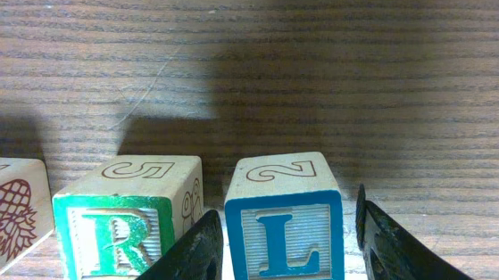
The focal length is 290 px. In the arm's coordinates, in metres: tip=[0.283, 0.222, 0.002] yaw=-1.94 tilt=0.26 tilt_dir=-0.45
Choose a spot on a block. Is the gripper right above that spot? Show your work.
Block: at (282, 203)
Going straight down, the gripper lands at: (282, 232)
Gap right in the image ≈ -0.001 m
Gap up in the image ≈ 0.018 m
Image right, in the arm's axes = (cos(yaw), sin(yaw)) = (cos(-1.94), sin(-1.94)) = (-0.361, -0.933)
Image up, in the arm's axes = (-sin(yaw), cos(yaw)) = (0.933, -0.361)
Move = gap right × image right + gap up × image up = -0.001 × (-0.361, -0.933) + 0.018 × (0.933, -0.361) = (0.017, -0.006) m
Goal = tip + move = (0.283, 0.222) + (0.017, -0.006) = (0.300, 0.216) m
Distance to move = √(0.017² + (-0.006)²) = 0.018 m
Lined up (within 0.02 m)? 0.018 < 0.02, so yes
